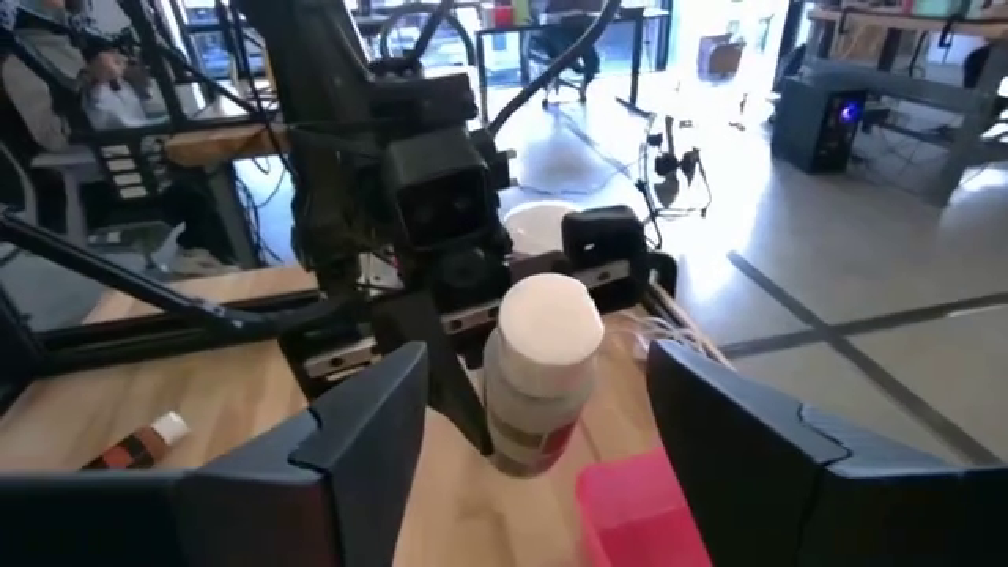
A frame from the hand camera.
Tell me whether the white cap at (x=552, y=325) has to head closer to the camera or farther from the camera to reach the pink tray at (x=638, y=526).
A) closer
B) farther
B
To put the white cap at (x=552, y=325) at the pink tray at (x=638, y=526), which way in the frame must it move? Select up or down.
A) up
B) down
B
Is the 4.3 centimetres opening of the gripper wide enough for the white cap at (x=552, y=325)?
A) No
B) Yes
B
